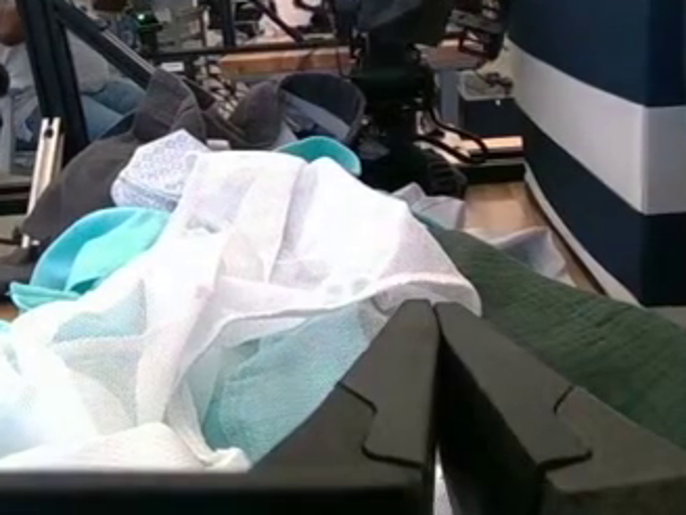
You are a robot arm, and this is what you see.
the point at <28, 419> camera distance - 17cm
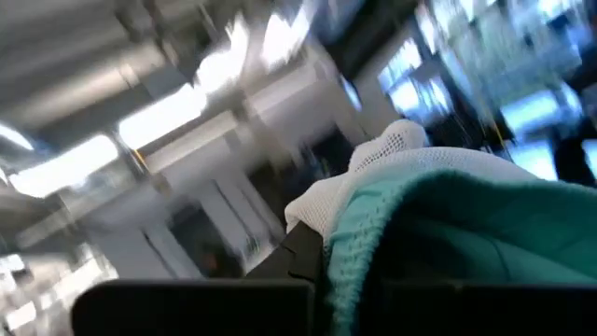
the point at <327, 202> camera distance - 9cm
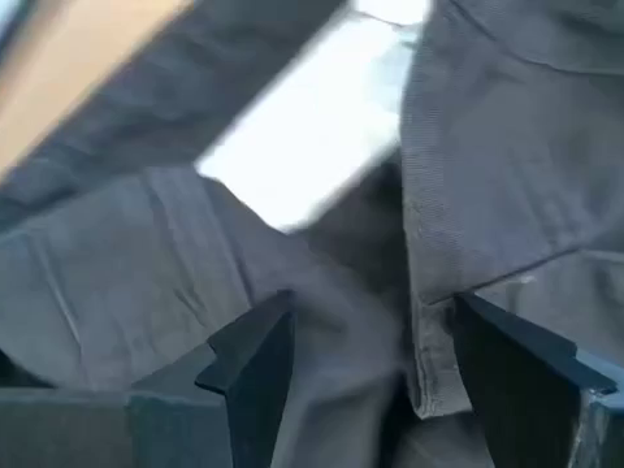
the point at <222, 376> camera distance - 6cm
